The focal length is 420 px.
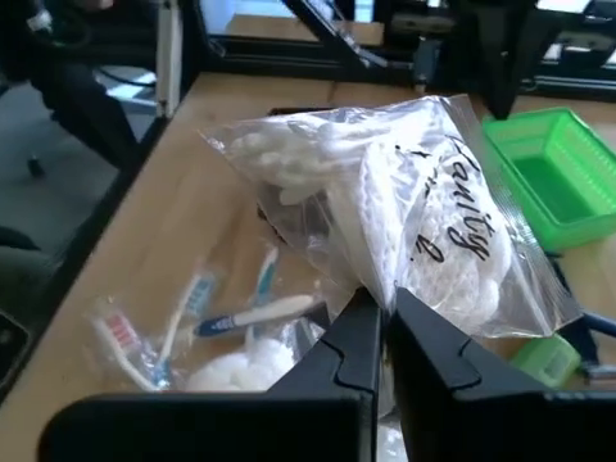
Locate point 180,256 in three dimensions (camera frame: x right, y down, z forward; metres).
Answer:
(-0.114, 0.023, 0.385)

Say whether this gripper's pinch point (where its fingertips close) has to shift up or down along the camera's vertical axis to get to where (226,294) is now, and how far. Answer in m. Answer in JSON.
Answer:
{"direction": "down", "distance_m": 0.035}

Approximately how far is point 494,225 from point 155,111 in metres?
0.491

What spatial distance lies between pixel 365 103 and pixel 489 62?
25.8 cm

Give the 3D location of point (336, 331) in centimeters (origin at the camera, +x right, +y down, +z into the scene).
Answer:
(0.6, 1.9, 7.7)

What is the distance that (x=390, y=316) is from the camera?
87mm

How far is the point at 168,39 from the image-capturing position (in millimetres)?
513

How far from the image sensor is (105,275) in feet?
1.232

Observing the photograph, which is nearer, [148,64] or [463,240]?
[463,240]

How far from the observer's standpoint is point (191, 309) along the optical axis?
12.72 inches

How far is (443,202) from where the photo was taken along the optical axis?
119mm

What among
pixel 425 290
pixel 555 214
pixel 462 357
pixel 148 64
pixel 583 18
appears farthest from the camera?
pixel 148 64

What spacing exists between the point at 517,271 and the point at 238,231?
30.9cm

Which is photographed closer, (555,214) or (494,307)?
(494,307)

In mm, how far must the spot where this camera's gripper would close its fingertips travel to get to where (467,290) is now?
25

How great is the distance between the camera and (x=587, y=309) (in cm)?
32.8

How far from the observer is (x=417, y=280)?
110mm

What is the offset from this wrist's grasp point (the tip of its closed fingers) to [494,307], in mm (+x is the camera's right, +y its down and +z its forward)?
(33, 4, 7)

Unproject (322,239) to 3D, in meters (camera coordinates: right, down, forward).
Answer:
(0.004, 0.002, 0.114)

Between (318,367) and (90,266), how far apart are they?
14.63 inches

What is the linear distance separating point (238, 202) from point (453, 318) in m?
0.338

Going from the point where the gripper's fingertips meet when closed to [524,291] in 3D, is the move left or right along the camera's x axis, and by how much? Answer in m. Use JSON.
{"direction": "right", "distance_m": 0.046}

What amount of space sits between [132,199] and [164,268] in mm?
99

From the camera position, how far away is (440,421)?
60mm

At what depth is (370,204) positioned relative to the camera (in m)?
0.107

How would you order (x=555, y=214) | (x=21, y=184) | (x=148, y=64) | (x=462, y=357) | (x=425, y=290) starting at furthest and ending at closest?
(x=21, y=184)
(x=148, y=64)
(x=555, y=214)
(x=425, y=290)
(x=462, y=357)

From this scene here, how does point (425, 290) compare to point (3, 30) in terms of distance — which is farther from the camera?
point (3, 30)
